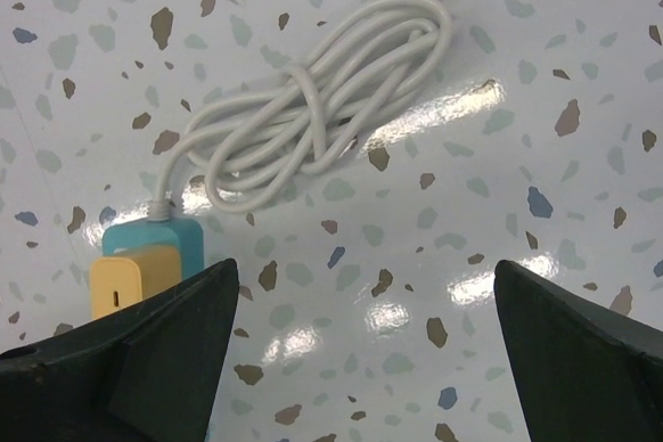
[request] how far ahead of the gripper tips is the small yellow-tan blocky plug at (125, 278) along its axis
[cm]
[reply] 3.6
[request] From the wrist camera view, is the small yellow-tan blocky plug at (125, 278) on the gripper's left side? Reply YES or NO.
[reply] YES.
